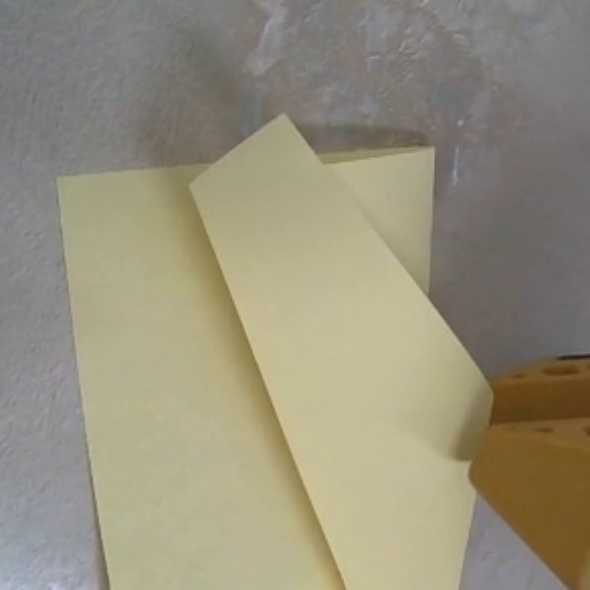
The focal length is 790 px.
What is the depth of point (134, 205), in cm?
13.8
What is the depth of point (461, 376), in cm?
19.5
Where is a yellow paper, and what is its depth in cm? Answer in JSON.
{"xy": [209, 526], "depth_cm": 16.9}
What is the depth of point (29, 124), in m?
0.122
